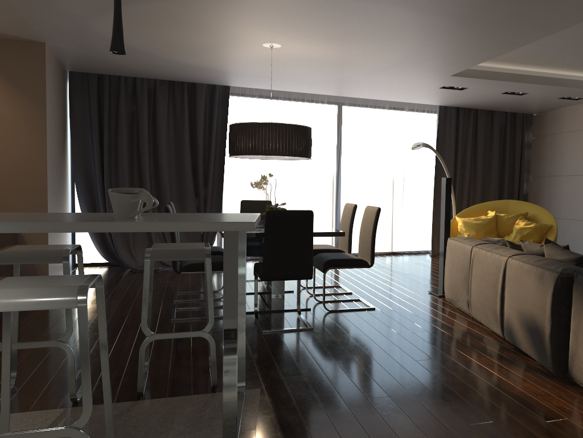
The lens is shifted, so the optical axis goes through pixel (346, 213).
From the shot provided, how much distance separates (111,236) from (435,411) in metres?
5.48

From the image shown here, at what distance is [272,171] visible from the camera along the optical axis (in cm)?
772

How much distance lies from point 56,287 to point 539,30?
160 inches

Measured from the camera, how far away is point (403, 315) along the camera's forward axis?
453 cm

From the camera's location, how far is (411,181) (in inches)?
341

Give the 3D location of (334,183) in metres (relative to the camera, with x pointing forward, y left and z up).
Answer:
(8.08, 0.19, 0.48)

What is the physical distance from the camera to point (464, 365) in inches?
130

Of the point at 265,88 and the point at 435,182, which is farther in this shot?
the point at 435,182

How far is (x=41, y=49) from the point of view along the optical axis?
193 inches

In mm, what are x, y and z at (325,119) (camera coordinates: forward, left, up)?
(7932, 325, 1495)

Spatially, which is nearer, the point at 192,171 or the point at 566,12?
the point at 566,12

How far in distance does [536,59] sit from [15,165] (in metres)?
5.73

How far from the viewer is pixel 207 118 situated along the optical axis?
23.4ft

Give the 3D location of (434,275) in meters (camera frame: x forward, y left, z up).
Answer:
(6.66, -1.16, -0.81)

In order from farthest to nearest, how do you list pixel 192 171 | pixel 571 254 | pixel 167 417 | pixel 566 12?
pixel 192 171 → pixel 566 12 → pixel 571 254 → pixel 167 417

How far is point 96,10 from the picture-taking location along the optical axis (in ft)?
13.0

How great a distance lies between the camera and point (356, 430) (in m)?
2.38

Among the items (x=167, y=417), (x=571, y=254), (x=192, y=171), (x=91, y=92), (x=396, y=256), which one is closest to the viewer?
(x=167, y=417)

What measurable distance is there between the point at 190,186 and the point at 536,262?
5084 millimetres

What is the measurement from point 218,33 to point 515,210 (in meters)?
4.79

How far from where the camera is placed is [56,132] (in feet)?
18.1

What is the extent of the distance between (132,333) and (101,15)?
101 inches

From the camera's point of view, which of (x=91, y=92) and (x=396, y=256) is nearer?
(x=91, y=92)
